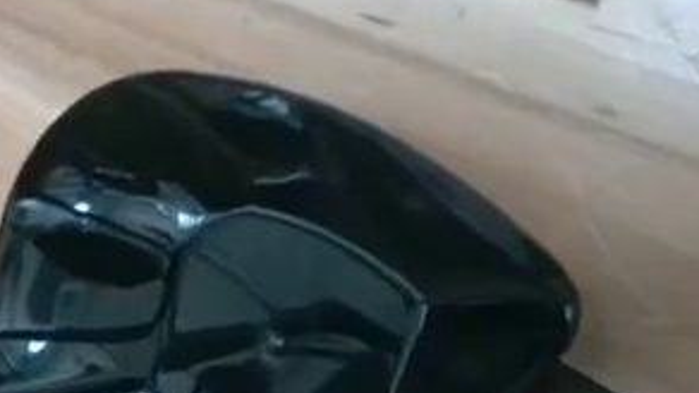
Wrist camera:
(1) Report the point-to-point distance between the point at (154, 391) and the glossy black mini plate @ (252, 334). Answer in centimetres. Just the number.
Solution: 1.8
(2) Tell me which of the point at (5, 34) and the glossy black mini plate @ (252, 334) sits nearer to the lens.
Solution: glossy black mini plate @ (252, 334)
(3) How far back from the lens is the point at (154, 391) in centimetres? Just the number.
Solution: 11.3
